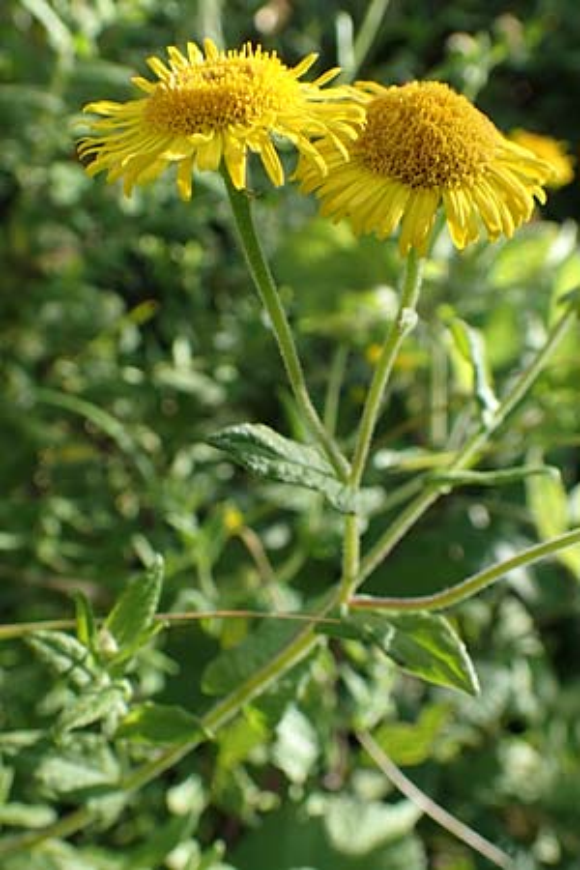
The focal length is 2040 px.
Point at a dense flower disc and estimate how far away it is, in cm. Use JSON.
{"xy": [217, 116], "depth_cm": 18.6}
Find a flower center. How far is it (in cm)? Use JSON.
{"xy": [219, 95], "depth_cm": 18.7}
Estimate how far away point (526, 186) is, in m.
0.193
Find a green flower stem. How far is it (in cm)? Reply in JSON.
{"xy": [281, 323], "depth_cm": 18.9}
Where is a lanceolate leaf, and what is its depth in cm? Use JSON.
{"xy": [283, 461], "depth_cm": 18.7}
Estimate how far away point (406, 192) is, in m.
0.188
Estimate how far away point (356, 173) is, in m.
0.191
